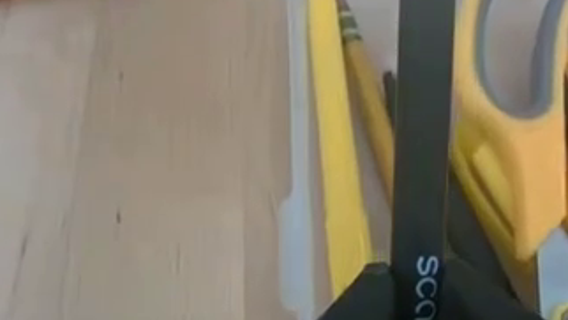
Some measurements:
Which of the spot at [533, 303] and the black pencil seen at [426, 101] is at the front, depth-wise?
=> The nearer one is the black pencil seen at [426, 101].
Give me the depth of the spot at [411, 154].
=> 9.8 cm or so.
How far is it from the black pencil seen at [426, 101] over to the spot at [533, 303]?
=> ~6.8 cm
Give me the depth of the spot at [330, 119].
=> Roughly 15.6 cm from the viewpoint.
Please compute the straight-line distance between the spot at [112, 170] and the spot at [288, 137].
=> That's roughly 5.1 cm.
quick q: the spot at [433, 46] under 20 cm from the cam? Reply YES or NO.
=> YES.
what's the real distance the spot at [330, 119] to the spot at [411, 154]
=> The distance is about 6.0 cm.
